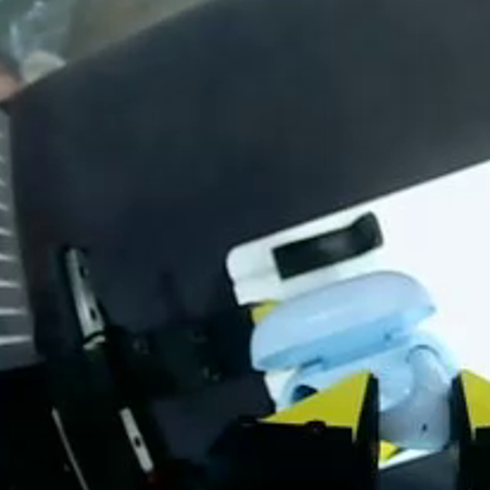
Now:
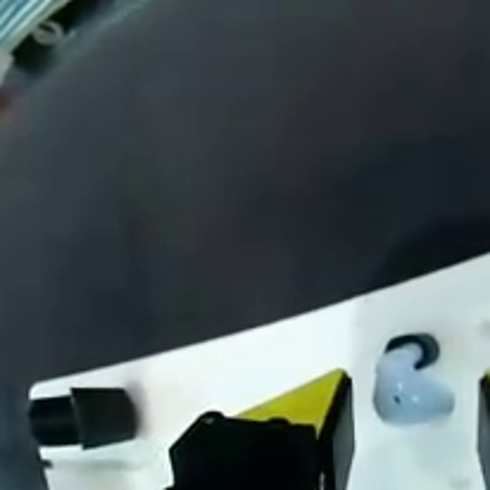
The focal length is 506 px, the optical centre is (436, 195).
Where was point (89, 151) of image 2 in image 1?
[268, 76]
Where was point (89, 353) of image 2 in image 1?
[291, 213]
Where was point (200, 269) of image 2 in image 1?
[397, 149]
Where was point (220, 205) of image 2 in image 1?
[406, 113]
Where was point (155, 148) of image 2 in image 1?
[343, 78]
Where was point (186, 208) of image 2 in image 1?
[380, 114]
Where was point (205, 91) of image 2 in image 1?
[380, 47]
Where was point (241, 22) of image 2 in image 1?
[397, 8]
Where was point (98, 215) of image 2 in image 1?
[292, 119]
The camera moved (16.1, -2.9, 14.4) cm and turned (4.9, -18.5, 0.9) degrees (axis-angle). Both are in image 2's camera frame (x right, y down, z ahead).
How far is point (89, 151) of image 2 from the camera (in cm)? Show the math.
In image 1: (268, 76)
Lens distortion: too large to triangulate
Estimated depth ~ 20.0 cm
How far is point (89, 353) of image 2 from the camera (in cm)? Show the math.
In image 1: (291, 213)
Lens distortion: too large to triangulate
Estimated depth ~ 17.2 cm
